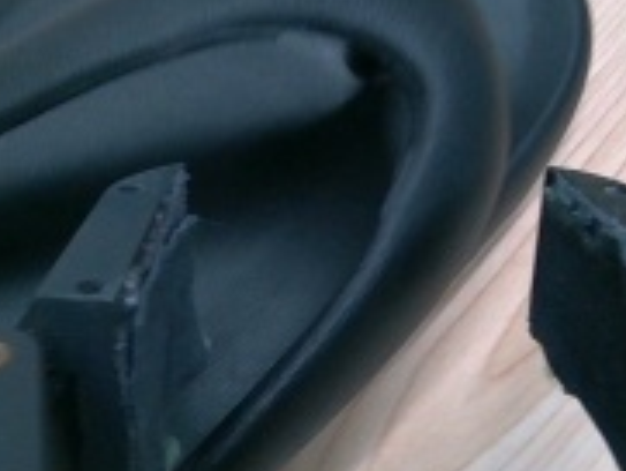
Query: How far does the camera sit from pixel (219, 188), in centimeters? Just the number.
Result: 15.1
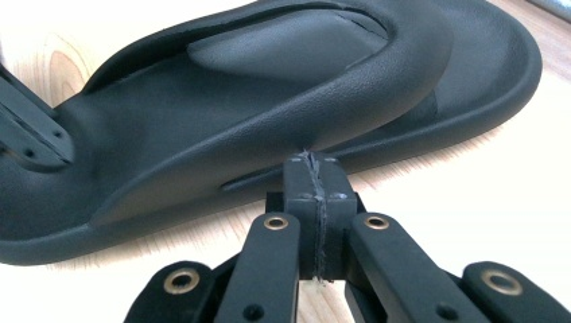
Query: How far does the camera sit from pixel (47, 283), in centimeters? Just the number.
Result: 14.5
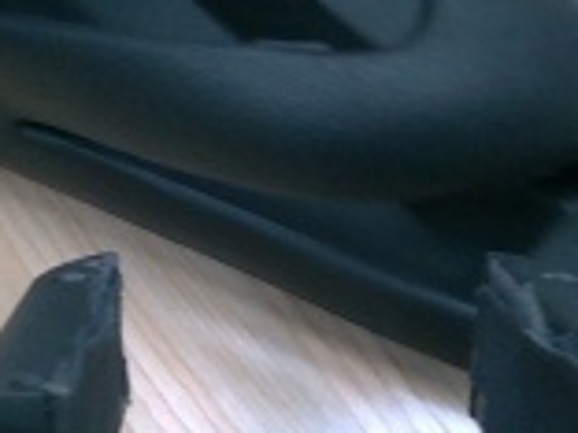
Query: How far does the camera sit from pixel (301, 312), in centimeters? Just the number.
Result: 17.1
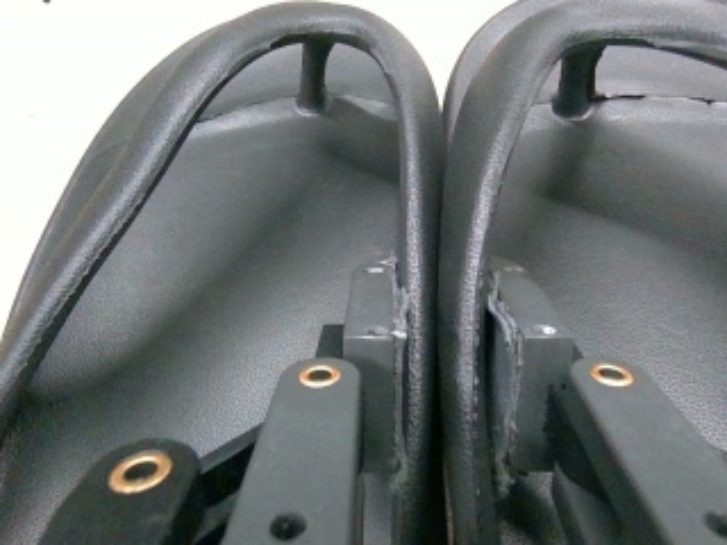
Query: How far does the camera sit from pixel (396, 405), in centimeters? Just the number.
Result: 7.8
